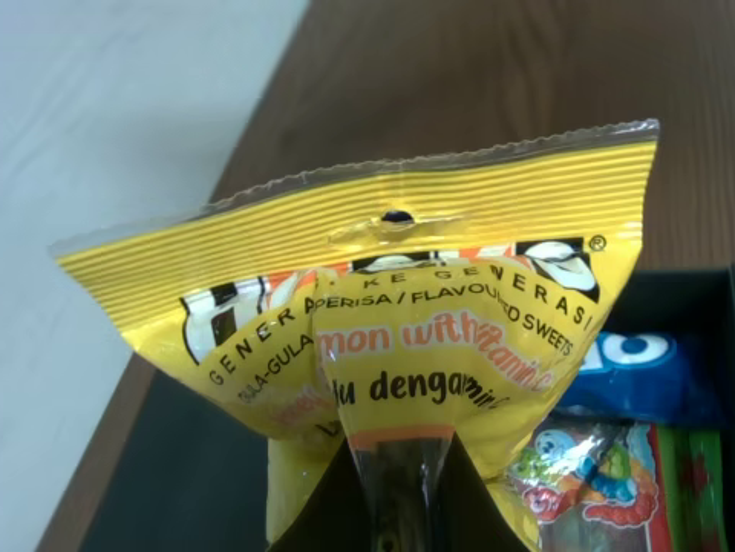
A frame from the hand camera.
Depth-wise, how much farther is point 352,89 than point 564,256?
(A) 470 mm
(B) 130 mm
(C) 247 mm
Answer: (A) 470 mm
Depth-wise, how much farther is point 178,434 than point 662,353?
(A) 173 mm
(B) 98 mm
Answer: (A) 173 mm
Depth-wise, how much farther is point 37,476 than point 302,353?
(A) 540 mm
(B) 321 mm
Answer: (B) 321 mm
Estimate the real-world distance between point 302,353 and point 178,434.
(A) 166 mm
(B) 360 mm
Answer: (B) 360 mm
